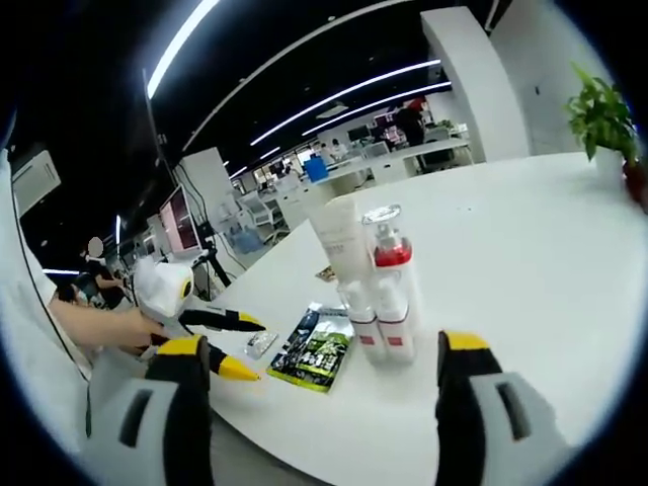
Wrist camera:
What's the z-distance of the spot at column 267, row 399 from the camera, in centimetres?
~22.0 cm
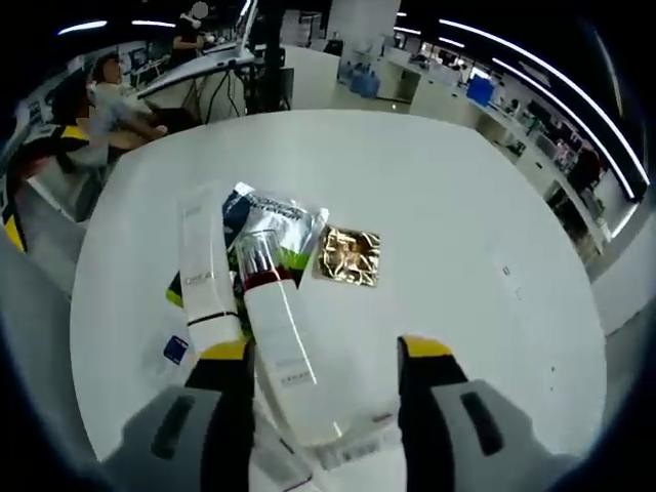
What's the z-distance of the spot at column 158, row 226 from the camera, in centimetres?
~20.4 cm
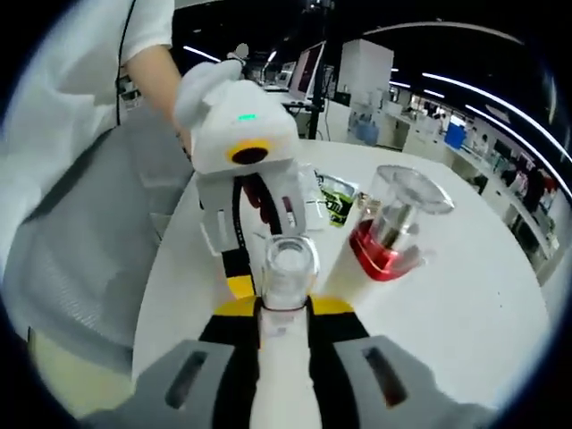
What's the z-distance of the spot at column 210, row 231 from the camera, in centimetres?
~14.6 cm
